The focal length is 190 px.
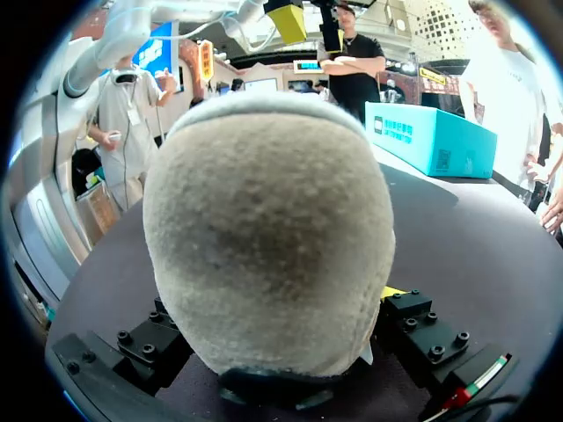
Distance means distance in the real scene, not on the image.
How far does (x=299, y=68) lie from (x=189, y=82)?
3673 mm

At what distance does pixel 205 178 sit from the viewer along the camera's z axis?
0.127ft

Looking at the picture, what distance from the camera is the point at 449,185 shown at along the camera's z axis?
0.261 meters

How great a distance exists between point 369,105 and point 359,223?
0.631 m

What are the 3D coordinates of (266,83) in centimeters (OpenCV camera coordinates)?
(-92.4, -459.0, 514.1)

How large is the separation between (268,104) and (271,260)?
0.039 m

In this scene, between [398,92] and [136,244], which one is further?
[398,92]

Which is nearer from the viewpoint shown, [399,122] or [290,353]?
[290,353]

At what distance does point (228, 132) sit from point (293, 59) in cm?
713.7

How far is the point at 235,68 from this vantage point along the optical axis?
15.730 feet

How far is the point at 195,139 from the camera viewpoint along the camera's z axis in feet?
0.129

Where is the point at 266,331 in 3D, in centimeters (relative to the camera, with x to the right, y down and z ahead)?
(-0.7, 3.1, 4.2)

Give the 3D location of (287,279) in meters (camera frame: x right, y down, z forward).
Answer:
(-0.002, 0.015, 0.042)

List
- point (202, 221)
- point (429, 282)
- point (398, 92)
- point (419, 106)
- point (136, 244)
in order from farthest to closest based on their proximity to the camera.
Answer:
point (398, 92)
point (419, 106)
point (136, 244)
point (429, 282)
point (202, 221)

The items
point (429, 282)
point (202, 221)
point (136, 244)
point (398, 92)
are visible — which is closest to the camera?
point (202, 221)

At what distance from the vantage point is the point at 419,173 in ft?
1.029

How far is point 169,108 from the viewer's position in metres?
2.778

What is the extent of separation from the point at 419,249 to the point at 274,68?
6.956 m

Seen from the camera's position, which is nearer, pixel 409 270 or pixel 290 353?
pixel 290 353

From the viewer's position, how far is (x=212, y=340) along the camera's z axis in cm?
4.4

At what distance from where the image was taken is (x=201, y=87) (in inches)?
129.82

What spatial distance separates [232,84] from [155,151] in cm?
245.3

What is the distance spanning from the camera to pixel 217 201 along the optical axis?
0.128 ft
